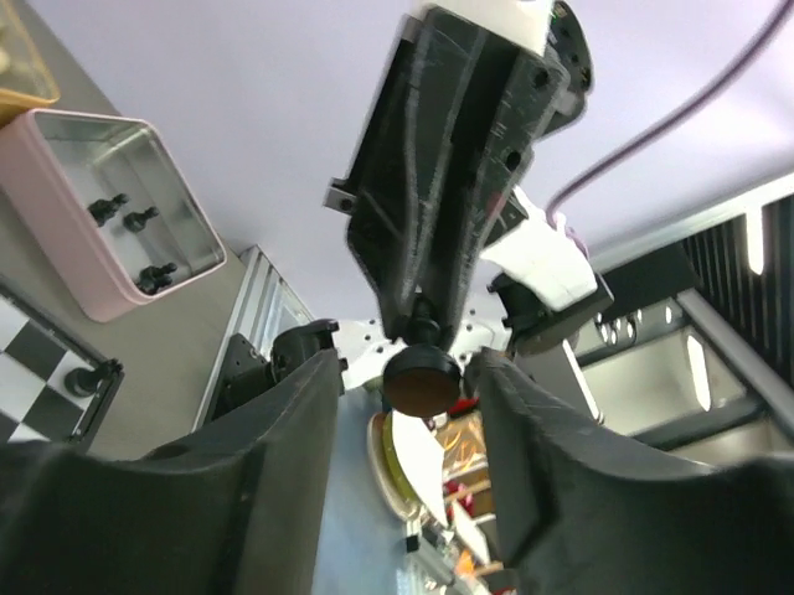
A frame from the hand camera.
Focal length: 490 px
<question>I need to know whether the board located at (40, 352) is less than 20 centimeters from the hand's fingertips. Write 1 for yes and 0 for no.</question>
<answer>0</answer>
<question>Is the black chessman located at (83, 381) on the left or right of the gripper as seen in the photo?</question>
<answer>left</answer>
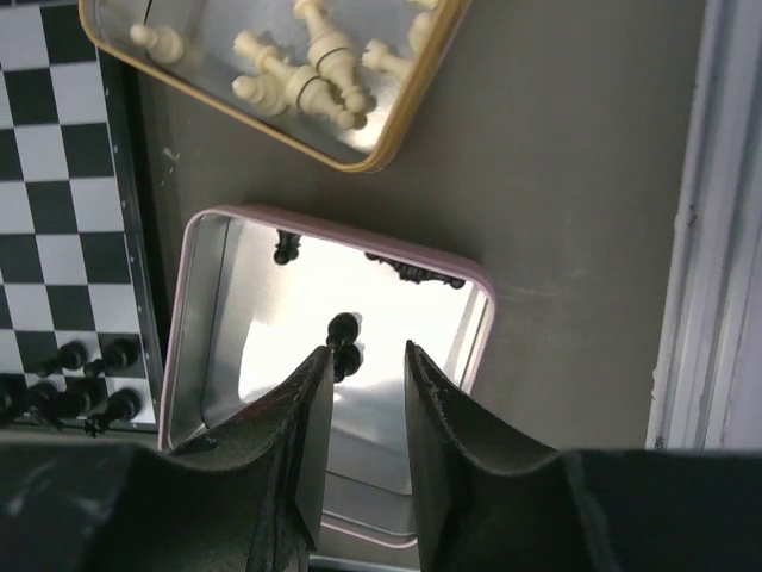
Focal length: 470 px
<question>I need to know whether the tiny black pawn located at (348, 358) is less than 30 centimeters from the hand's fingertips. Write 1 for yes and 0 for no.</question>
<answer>1</answer>
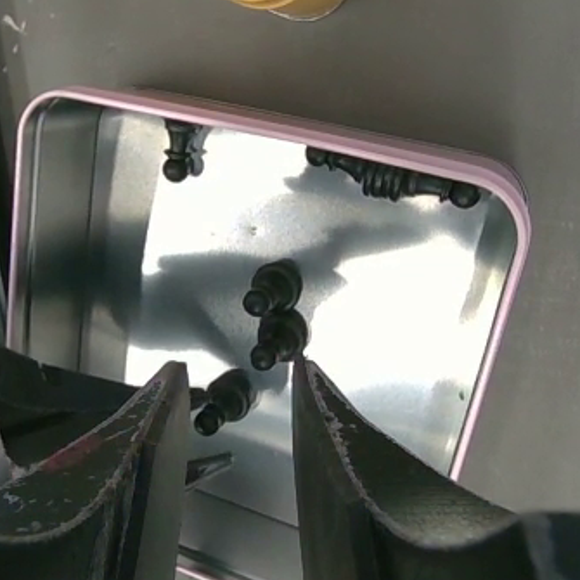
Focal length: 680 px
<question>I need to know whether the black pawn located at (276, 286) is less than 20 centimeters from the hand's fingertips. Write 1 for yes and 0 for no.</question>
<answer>1</answer>
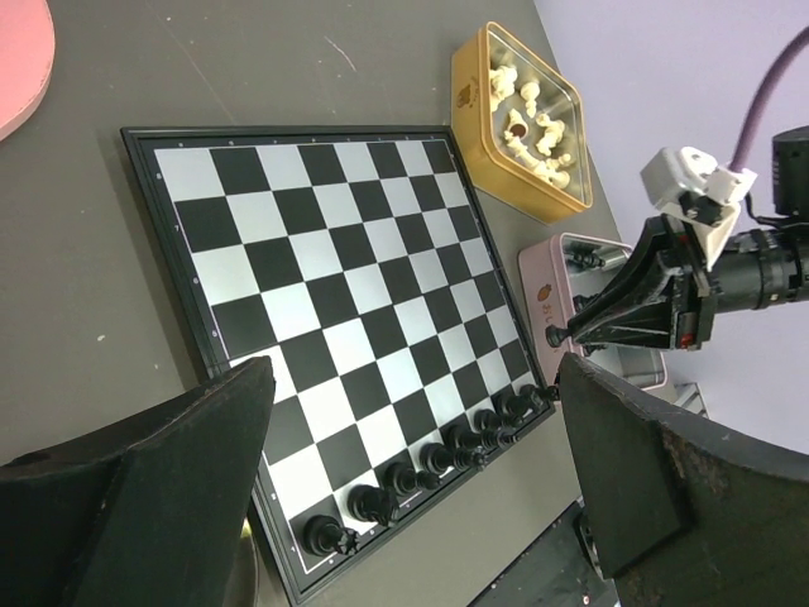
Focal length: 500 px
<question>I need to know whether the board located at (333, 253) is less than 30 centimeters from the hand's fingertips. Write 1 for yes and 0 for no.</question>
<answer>1</answer>
